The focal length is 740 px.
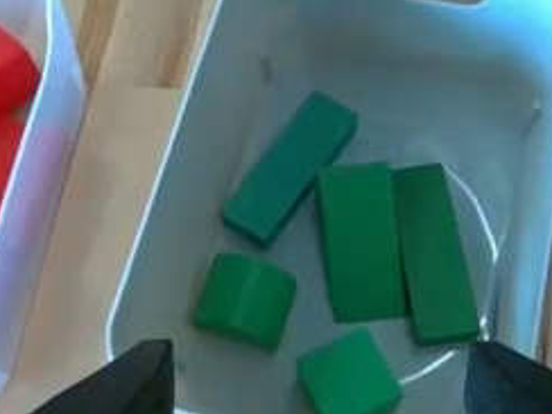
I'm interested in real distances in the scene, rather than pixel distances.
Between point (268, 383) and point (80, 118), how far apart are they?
15.8 centimetres

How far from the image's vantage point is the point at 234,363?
0.305 meters

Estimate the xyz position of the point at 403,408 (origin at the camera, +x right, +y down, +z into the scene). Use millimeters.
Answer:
(52, 82, 293)

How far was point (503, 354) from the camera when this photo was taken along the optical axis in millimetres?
100

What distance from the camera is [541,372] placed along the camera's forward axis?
3.66 inches

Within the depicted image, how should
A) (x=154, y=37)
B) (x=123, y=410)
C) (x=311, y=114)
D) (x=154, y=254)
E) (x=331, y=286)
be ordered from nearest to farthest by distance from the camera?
1. (x=123, y=410)
2. (x=154, y=254)
3. (x=331, y=286)
4. (x=311, y=114)
5. (x=154, y=37)

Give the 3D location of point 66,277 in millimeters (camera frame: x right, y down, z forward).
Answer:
(-94, 32, 328)

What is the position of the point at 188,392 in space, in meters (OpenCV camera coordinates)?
(-0.036, 0.077, 0.301)

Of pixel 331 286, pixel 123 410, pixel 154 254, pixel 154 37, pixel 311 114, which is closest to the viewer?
pixel 123 410

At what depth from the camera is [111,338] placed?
23.2 cm

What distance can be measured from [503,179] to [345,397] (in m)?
0.125

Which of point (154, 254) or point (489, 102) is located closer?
point (154, 254)

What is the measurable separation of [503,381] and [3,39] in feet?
1.007

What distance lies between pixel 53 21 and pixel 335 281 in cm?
15.8

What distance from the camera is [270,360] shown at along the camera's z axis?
0.305m

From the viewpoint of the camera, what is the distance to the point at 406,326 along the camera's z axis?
1.004ft

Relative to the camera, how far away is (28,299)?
0.321 metres

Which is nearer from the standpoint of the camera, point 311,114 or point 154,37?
point 311,114

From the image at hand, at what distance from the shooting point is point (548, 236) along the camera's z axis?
0.864ft

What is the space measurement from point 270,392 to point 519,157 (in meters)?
0.153

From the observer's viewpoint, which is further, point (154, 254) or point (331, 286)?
point (331, 286)

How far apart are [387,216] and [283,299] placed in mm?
56

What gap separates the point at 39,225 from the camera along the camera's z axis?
32.2 centimetres
